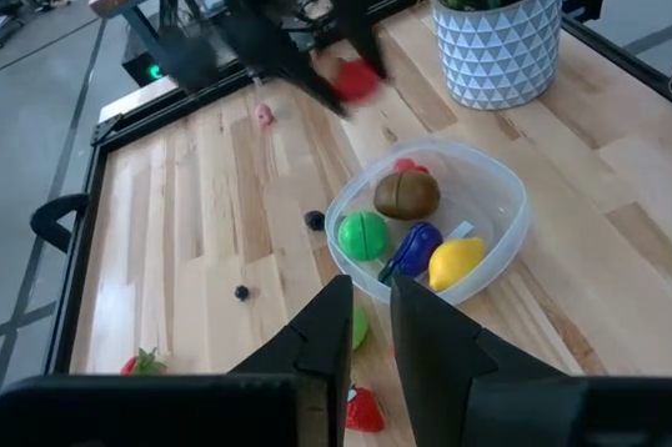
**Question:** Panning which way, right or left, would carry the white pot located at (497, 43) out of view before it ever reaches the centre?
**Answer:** left

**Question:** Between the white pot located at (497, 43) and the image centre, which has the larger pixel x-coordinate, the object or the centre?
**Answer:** the object

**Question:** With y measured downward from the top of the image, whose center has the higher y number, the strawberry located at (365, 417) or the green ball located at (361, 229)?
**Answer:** the strawberry

